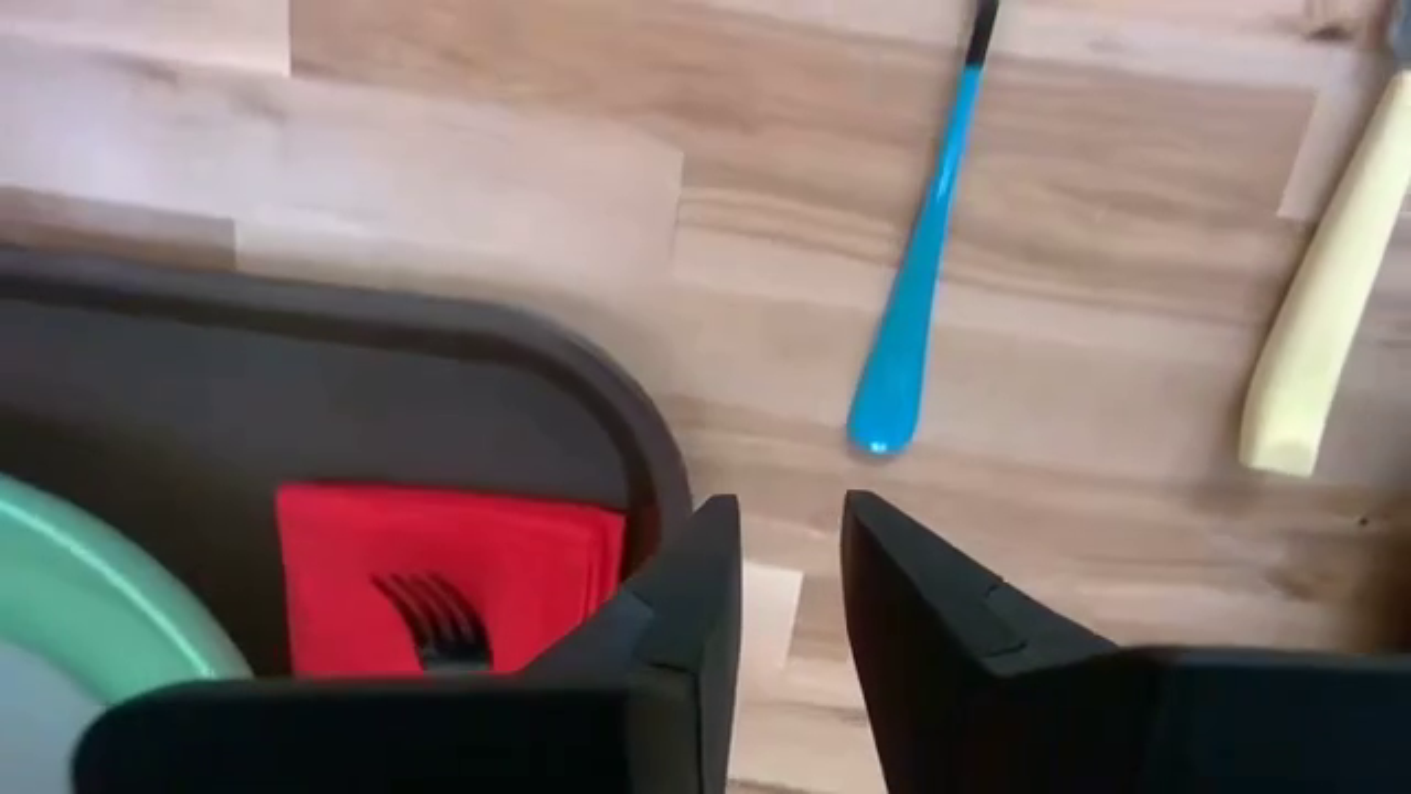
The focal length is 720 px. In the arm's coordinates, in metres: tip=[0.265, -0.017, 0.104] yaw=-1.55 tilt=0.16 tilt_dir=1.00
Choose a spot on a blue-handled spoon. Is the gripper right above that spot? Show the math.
Blue-handled spoon: pixel (916, 287)
Where the gripper would land: (807, 364)
Error right in the picture ≈ 0.031 m
Error up in the picture ≈ 0.023 m
Picture right, in the arm's axes = (cos(yaw), sin(yaw)) = (cos(-1.55), sin(-1.55)) = (0.021, -1.000)
Picture up, in the arm's axes = (-sin(yaw), cos(yaw)) = (1.000, 0.021)
Move = error right × picture right + error up × picture up = 0.031 × (0.021, -1.000) + 0.023 × (1.000, 0.021) = (0.024, -0.031) m
New position = tip + move = (0.265, -0.017) + (0.024, -0.031) = (0.289, -0.048) m
Length of the move = √(0.024² + (-0.031)²) = 0.039 m
Lined up (within 0.02 m)? 0.039 ≥ 0.02, so no
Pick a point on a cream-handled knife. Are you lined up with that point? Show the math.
Cream-handled knife: pixel (1323, 287)
Where the gripper would land: (807, 364)
Error right in the picture ≈ 0.142 m
Error up in the picture ≈ 0.026 m
Picture right, in the arm's axes = (cos(yaw), sin(yaw)) = (cos(-1.55), sin(-1.55)) = (0.021, -1.000)
Picture up, in the arm's axes = (-sin(yaw), cos(yaw)) = (1.000, 0.021)
Move = error right × picture right + error up × picture up = 0.142 × (0.021, -1.000) + 0.026 × (1.000, 0.021) = (0.029, -0.141) m
New position = tip + move = (0.265, -0.017) + (0.029, -0.141) = (0.294, -0.158) m
Length of the move = √(0.029² + (-0.141)²) = 0.144 m
Lined up (within 0.02 m)? 0.144 ≥ 0.02, so no
